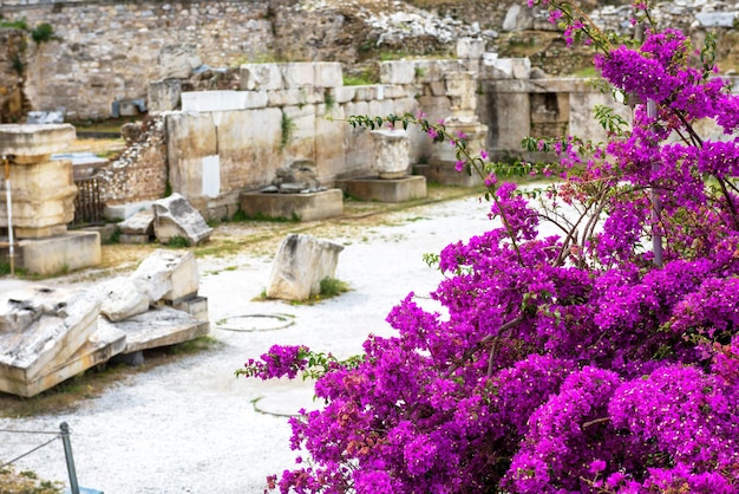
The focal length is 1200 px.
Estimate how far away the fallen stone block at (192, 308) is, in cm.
990.6
